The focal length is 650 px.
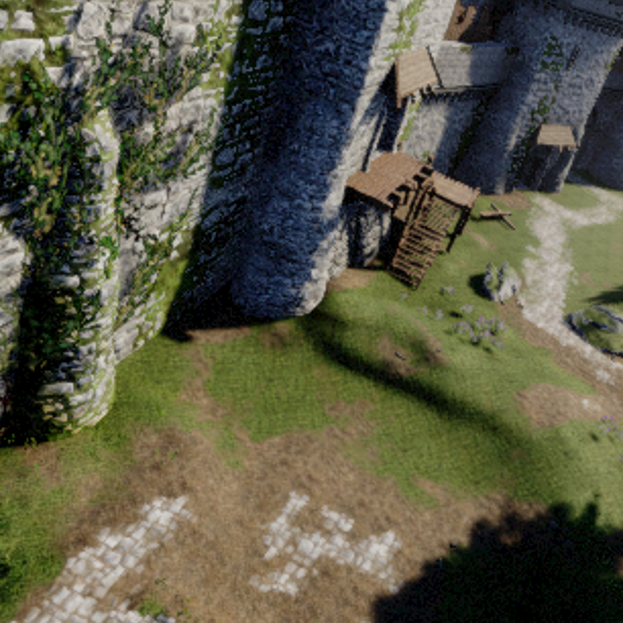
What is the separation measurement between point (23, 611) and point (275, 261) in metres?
13.9

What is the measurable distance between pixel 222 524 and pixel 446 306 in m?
17.0

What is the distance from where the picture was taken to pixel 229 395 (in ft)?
78.4

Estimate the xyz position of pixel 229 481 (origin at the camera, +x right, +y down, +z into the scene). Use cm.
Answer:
(-219, 486, 2037)

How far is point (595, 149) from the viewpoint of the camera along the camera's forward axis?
58.9 m

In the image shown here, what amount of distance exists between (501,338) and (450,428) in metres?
7.60

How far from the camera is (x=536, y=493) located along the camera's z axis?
22.6 metres

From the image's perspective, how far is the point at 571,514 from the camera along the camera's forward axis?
2193 cm

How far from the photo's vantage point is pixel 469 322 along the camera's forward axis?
2998 cm

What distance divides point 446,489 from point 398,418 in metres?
3.47

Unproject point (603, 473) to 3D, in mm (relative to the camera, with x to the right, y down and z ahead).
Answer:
(11193, 6161, 23920)

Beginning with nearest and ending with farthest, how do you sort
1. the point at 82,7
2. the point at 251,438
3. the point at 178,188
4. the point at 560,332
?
the point at 82,7 → the point at 178,188 → the point at 251,438 → the point at 560,332

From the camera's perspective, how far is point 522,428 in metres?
25.1

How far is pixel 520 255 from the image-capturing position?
1558 inches

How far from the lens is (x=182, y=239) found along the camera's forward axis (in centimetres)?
2288

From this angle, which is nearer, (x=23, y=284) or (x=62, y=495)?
(x=23, y=284)

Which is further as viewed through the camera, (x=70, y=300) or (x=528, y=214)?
(x=528, y=214)

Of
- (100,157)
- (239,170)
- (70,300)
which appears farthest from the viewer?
(239,170)

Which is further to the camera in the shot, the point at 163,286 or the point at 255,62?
the point at 163,286

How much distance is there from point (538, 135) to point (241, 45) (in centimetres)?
3204

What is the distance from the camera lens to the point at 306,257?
25781mm

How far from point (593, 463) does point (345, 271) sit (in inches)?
551

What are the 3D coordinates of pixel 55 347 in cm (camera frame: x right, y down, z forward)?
(-625, 78, 1815)
